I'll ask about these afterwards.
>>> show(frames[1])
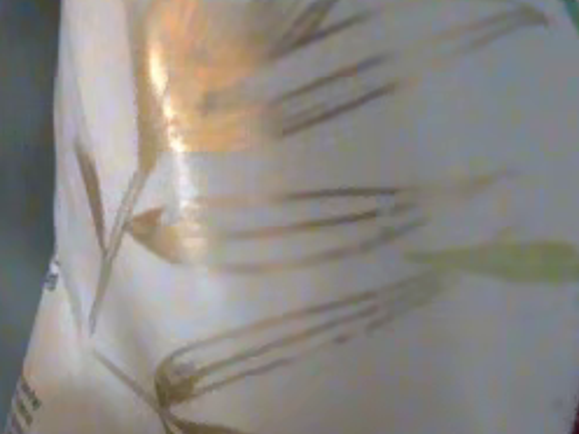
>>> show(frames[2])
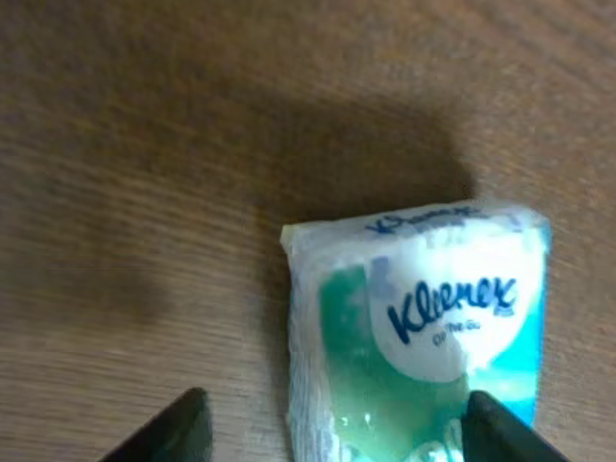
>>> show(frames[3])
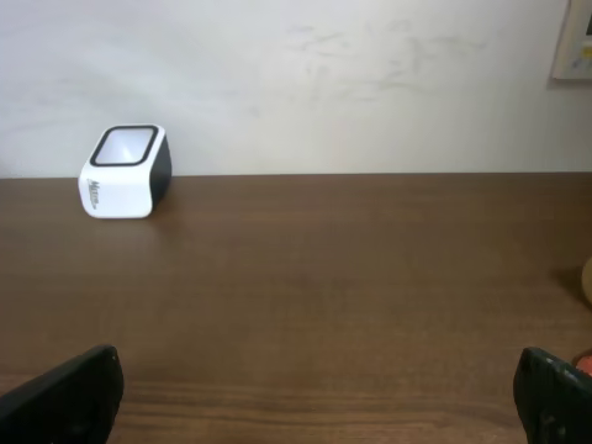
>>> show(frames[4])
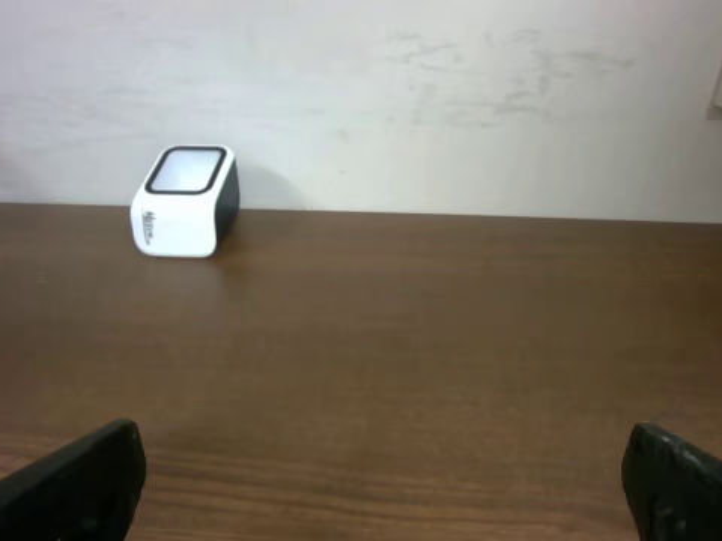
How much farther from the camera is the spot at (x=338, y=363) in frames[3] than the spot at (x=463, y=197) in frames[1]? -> 9.8 inches
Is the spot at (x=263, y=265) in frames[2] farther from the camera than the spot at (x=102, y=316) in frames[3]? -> no
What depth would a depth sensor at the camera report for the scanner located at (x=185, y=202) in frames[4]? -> about 20.0 inches
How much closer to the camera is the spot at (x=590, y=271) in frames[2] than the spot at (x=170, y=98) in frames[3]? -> 17.8 inches
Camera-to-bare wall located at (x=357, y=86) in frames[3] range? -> about 22.2 inches
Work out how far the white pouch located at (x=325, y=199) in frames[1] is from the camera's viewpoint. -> about 2.2 inches
